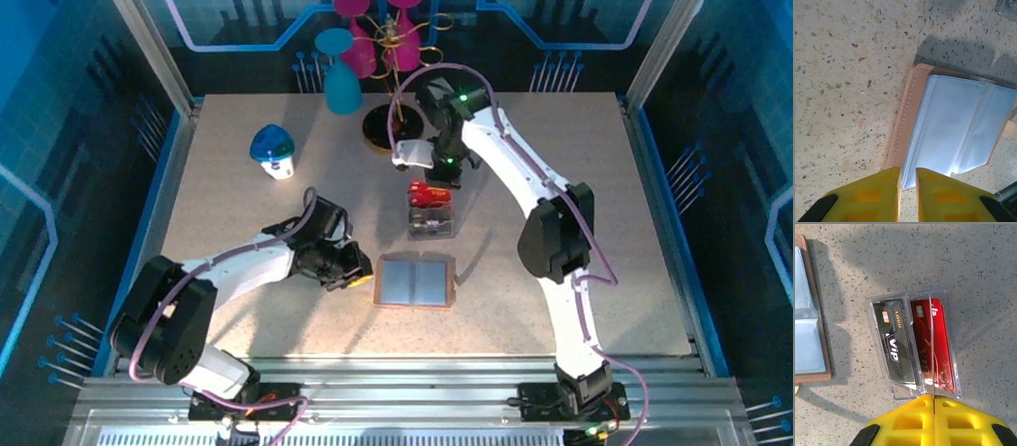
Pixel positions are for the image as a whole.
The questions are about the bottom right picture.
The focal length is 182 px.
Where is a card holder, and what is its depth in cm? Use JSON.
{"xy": [799, 316], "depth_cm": 19.0}
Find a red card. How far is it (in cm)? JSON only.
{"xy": [943, 344], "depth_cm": 15.6}
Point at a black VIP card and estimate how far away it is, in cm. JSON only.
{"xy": [894, 344], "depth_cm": 18.2}
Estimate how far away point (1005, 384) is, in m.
0.24
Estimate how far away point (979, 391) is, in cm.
24.3
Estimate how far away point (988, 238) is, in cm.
19.5
